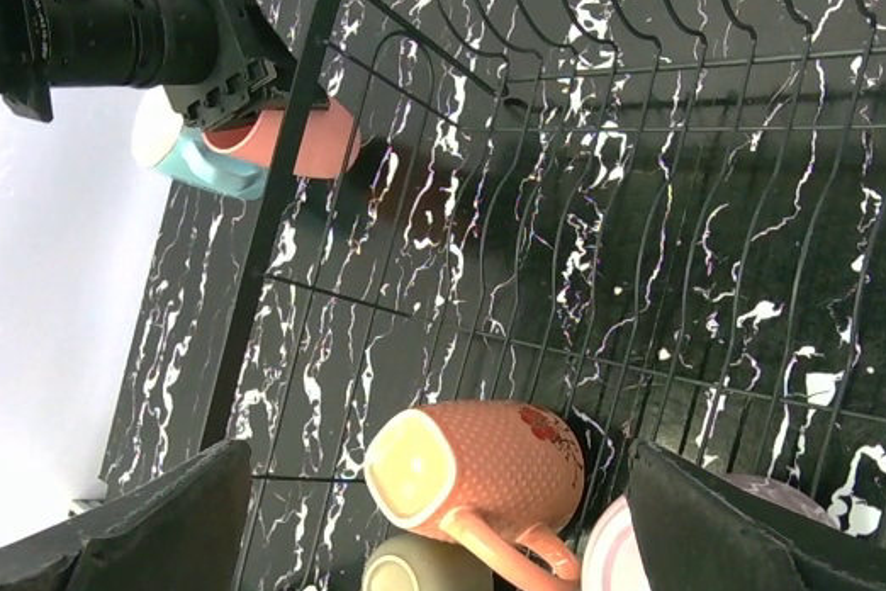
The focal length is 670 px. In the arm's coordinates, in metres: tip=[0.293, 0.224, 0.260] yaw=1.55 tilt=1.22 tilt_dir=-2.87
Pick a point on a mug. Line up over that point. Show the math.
Mug: pixel (486, 474)
Where the gripper would land: (739, 501)
Gap right in the image ≈ -0.080 m
Gap up in the image ≈ 0.011 m
Image right, in the arm's axes = (cos(yaw), sin(yaw)) = (cos(1.55), sin(1.55)) = (0.021, 1.000)
Image up, in the arm's axes = (-sin(yaw), cos(yaw)) = (-1.000, 0.021)
Move = gap right × image right + gap up × image up = -0.080 × (0.021, 1.000) + 0.011 × (-1.000, 0.021) = (-0.013, -0.080) m
Goal = tip + move = (0.293, 0.224) + (-0.013, -0.080) = (0.280, 0.144) m
Distance to move = √((-0.013)² + (-0.080)²) = 0.081 m
Lined up before the move (within 0.02 m)? 0.081 ≥ 0.02, so no
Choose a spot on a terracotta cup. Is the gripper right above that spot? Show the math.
Terracotta cup: pixel (326, 155)
Where the gripper would land: (739, 501)
Gap right in the image ≈ -0.262 m
Gap up in the image ≈ 0.274 m
Image right, in the arm's axes = (cos(yaw), sin(yaw)) = (cos(1.55), sin(1.55)) = (0.021, 1.000)
Image up, in the arm's axes = (-sin(yaw), cos(yaw)) = (-1.000, 0.021)
Move = gap right × image right + gap up × image up = -0.262 × (0.021, 1.000) + 0.274 × (-1.000, 0.021) = (-0.280, -0.256) m
Goal = tip + move = (0.293, 0.224) + (-0.280, -0.256) = (0.013, -0.032) m
Distance to move = √((-0.280)² + (-0.256)²) = 0.379 m
Lined up (within 0.02 m)? 0.379 ≥ 0.02, so no
